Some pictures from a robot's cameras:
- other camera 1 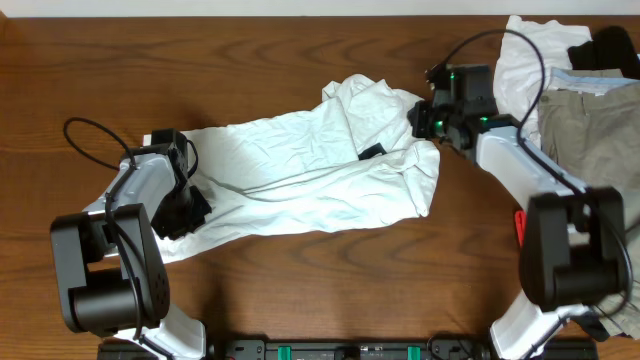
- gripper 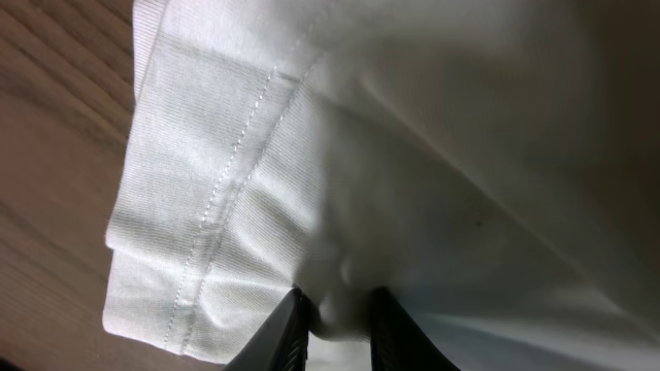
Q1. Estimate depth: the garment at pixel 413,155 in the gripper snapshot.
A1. 8.2 centimetres

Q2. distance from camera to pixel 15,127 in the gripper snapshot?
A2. 9.6 centimetres

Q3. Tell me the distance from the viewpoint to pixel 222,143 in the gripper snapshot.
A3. 8.7 centimetres

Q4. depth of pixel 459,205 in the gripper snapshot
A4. 8.6 centimetres

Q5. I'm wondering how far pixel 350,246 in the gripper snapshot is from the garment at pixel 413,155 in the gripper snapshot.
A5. 3.1 centimetres

